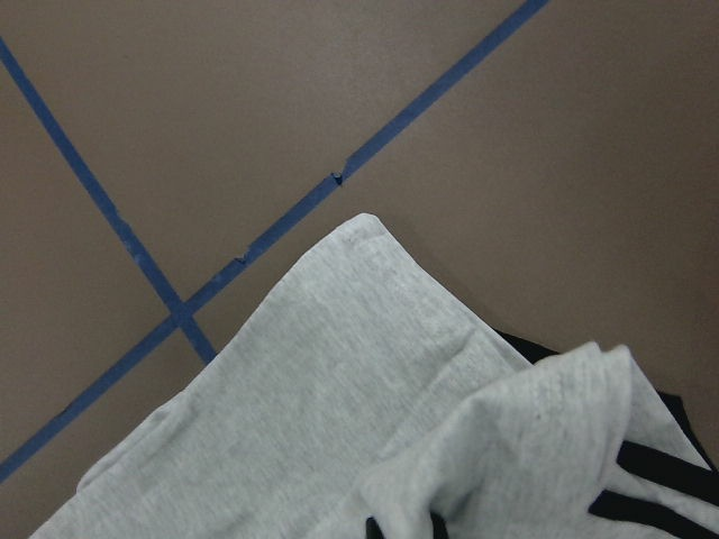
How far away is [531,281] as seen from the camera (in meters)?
0.274

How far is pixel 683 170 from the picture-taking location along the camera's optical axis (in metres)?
0.270

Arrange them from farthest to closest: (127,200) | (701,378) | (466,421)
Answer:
(127,200) → (701,378) → (466,421)

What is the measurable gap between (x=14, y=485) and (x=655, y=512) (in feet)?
1.161

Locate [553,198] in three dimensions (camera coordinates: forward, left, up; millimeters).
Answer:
(282, -104, 38)

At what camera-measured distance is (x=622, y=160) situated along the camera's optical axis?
0.913ft

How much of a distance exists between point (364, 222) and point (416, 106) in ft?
0.263

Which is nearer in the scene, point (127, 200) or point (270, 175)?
point (270, 175)

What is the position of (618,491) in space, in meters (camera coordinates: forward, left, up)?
(0.229, -0.114, -0.099)

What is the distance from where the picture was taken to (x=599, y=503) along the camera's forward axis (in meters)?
0.228

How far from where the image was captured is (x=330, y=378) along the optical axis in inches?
11.06

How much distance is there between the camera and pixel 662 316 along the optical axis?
0.840 ft

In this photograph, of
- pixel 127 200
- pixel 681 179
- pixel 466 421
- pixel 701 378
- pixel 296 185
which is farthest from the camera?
pixel 127 200

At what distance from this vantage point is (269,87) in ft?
1.122

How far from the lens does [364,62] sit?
32.9 cm

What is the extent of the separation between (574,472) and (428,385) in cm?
8.1

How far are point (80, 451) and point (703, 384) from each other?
34.2cm

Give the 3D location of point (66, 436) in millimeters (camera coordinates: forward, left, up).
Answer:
(316, 179, -103)

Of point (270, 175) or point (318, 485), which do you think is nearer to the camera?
point (318, 485)

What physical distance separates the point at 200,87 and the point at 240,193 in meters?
0.089

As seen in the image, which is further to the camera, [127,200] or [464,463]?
[127,200]

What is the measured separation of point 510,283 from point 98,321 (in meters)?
0.254

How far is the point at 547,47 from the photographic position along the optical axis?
0.993 feet
